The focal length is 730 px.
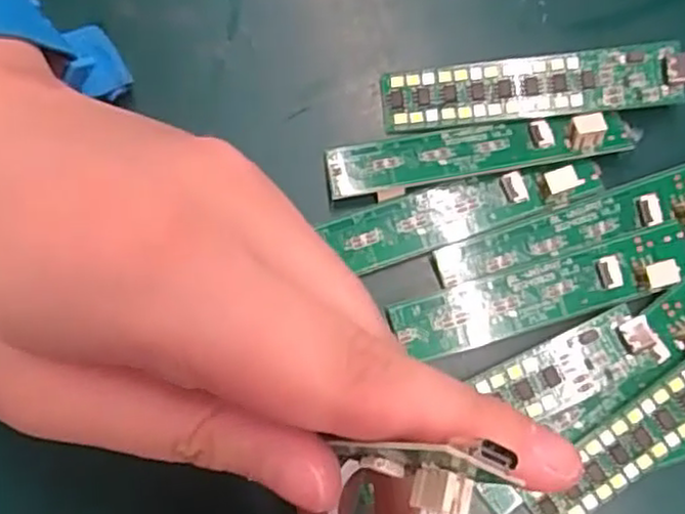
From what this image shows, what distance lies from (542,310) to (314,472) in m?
0.098

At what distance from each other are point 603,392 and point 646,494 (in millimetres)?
30

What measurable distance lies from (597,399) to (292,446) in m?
0.103

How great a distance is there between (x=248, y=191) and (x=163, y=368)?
3.3cm

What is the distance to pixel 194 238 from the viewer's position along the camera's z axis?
112 mm

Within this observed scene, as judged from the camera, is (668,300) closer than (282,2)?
Yes

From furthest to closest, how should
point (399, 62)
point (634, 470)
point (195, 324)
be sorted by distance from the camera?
point (399, 62)
point (634, 470)
point (195, 324)

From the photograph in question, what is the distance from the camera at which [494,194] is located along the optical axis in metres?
0.204

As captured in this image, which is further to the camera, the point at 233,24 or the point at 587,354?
the point at 233,24

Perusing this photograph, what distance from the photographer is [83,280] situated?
10.6 centimetres

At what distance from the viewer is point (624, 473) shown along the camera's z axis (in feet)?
0.617

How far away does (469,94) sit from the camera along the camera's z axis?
209mm

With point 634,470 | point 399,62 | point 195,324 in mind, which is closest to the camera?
point 195,324

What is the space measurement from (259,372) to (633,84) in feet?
0.492

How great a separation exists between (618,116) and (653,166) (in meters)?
0.017

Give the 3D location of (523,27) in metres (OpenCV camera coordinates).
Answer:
(0.053, -0.068, 0.217)

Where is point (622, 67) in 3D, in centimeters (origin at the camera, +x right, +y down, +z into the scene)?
(7.8, -5.3, 20.7)

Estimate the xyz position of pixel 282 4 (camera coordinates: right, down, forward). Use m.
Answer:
(-0.018, -0.075, 0.218)

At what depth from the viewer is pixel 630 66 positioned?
0.206 m

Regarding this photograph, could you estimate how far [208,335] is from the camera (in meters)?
0.107

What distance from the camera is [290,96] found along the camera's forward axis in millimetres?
214

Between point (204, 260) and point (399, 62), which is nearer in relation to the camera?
point (204, 260)

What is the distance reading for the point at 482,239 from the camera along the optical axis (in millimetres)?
201
